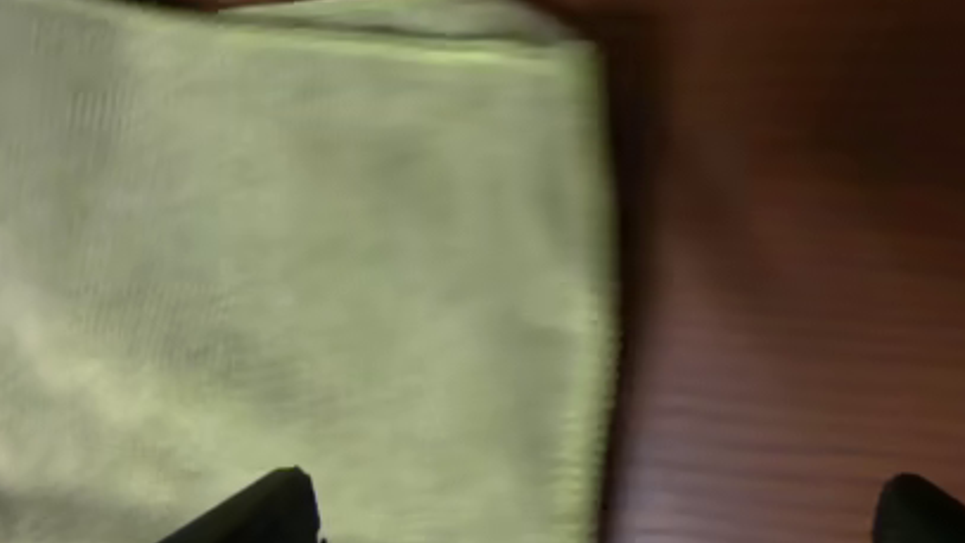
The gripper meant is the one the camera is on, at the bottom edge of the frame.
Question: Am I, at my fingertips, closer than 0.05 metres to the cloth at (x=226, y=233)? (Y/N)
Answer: N

